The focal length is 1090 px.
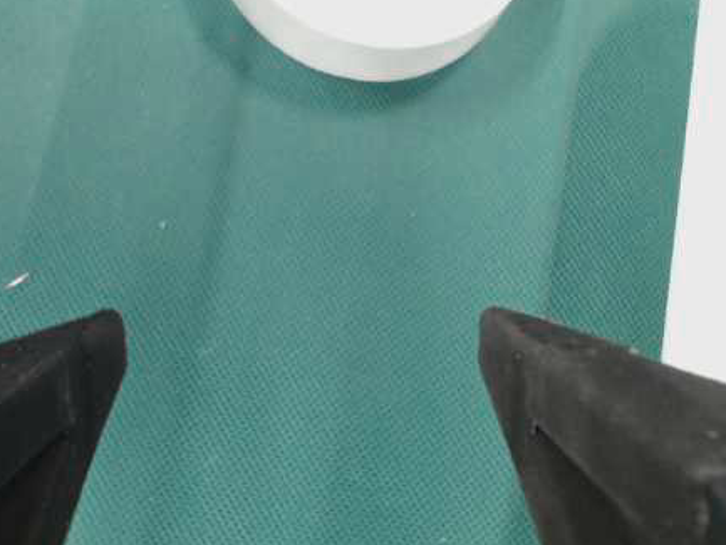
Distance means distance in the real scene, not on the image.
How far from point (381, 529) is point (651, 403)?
5.34 inches

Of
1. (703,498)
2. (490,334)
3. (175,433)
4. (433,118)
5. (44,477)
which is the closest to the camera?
(703,498)

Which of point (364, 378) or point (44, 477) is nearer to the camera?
point (44, 477)

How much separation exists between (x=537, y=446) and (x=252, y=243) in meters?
0.122

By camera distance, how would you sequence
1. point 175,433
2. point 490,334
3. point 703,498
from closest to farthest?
1. point 703,498
2. point 490,334
3. point 175,433

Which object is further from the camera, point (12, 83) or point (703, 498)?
point (12, 83)

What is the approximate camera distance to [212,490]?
0.229 meters

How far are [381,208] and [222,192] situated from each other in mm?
37

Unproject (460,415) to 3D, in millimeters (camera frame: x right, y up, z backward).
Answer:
(22, -32, -243)

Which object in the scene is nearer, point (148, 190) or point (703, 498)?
point (703, 498)

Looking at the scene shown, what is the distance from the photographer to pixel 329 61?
9.92 inches

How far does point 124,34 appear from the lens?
250 mm

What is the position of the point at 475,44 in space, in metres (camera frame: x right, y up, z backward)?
(0.026, 0.054, -0.261)

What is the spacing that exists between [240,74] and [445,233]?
0.060 m

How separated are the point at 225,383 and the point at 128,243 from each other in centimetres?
3.7

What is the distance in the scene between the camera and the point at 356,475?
0.236m

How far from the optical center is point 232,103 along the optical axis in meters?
0.251

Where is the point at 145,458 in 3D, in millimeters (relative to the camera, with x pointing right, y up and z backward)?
(-46, -39, -227)

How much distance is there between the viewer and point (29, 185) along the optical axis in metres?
0.237

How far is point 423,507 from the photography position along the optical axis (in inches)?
9.32

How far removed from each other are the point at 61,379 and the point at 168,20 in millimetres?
144

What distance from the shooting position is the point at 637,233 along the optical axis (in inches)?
10.35

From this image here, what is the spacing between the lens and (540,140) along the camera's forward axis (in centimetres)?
26.4
